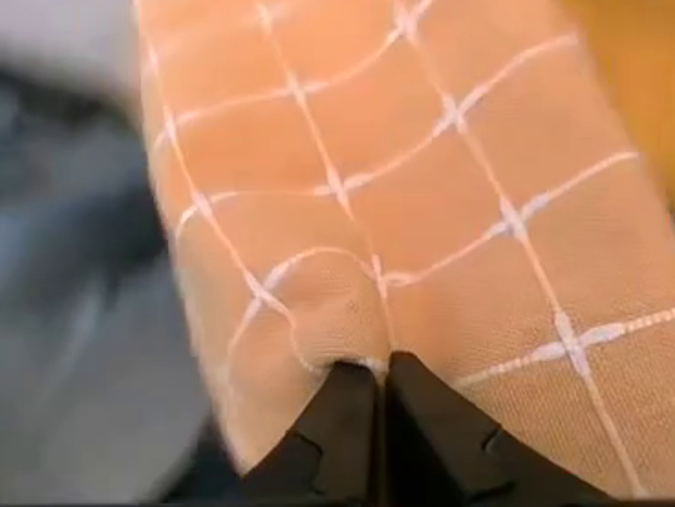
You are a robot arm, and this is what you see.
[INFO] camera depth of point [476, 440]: 0.07 m
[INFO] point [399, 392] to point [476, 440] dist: 0.02 m
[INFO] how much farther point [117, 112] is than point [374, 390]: 0.39 m
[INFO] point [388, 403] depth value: 0.09 m
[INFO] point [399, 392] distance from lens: 0.09 m
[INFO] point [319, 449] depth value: 0.07 m
